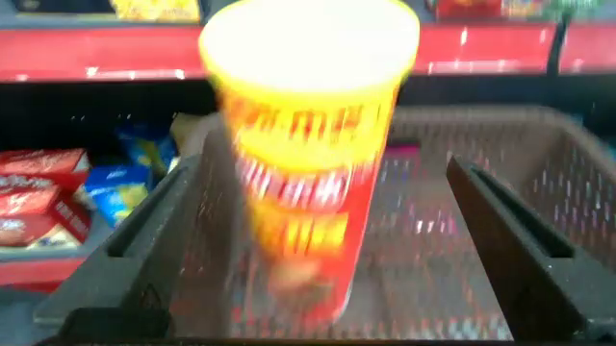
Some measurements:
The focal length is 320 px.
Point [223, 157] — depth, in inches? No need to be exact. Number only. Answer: 11
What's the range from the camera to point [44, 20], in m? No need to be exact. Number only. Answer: 0.26
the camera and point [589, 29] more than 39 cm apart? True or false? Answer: false
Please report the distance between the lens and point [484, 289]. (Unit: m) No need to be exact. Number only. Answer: 0.26
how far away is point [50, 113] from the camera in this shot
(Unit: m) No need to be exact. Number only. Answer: 0.61
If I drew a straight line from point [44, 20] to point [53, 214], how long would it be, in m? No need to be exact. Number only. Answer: 0.39
